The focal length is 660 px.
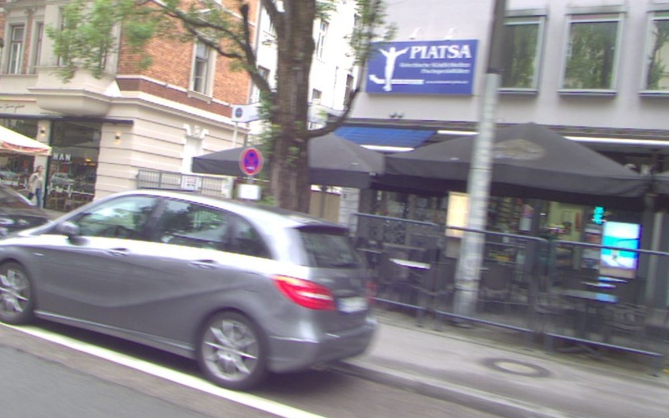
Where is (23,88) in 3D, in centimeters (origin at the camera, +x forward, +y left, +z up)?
(2563, 1254, 468)

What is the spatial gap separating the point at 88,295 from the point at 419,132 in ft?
36.4

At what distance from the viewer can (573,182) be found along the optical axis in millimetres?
9995

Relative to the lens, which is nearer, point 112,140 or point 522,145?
point 522,145

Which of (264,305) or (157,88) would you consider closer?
(264,305)

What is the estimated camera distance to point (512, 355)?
830 centimetres

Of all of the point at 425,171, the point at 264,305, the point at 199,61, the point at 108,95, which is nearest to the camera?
the point at 264,305

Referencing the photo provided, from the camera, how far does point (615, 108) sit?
1575 centimetres

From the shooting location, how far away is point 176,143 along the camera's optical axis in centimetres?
2458

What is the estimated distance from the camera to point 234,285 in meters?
5.38

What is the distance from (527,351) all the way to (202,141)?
64.5ft

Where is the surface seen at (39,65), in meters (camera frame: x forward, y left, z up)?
(23.21, 10.72, 5.03)

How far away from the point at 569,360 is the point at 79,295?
5.87 meters

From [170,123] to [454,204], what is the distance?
11948 mm

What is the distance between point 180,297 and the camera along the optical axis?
557 cm

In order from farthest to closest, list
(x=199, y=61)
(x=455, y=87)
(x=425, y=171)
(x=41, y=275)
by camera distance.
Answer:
(x=199, y=61), (x=455, y=87), (x=425, y=171), (x=41, y=275)

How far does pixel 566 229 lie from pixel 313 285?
18.1 metres

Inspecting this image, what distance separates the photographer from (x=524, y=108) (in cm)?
1666

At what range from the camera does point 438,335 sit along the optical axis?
29.6ft

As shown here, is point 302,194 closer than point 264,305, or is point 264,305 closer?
point 264,305

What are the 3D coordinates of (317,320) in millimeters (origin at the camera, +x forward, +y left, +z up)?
(5318, 149, -861)

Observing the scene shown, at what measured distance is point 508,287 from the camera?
36.5ft

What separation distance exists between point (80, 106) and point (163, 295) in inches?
732
